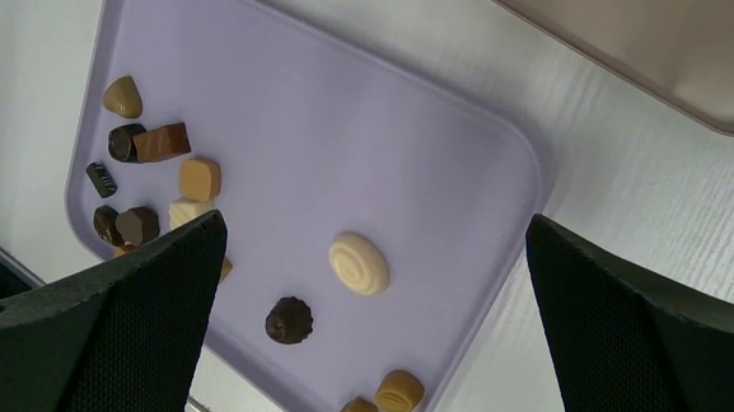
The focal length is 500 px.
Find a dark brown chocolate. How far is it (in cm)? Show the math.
Pixel: (289, 323)
Opposite edges: (266, 320), (312, 320)
Size in pixels = 312 - 266 = 46 px
Actual size ≈ 2.7 cm
Distance = focal length · actual size / size in pixels = 500 · 2.7 / 46 = 29.3 cm
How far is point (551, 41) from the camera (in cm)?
23.0
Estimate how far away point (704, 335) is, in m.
0.068
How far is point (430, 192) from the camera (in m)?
0.262
